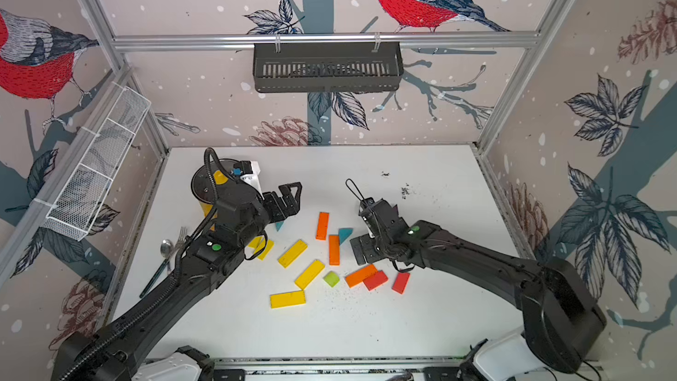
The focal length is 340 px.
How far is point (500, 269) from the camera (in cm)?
49.7
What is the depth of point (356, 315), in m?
0.853
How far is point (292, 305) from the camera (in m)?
0.867
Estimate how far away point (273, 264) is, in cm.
94.6
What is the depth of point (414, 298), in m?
0.881
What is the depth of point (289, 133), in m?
1.235
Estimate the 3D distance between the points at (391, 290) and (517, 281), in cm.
45.8
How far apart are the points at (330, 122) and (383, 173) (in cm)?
26.2
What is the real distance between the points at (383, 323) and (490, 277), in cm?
41.2
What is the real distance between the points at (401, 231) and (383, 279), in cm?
27.7
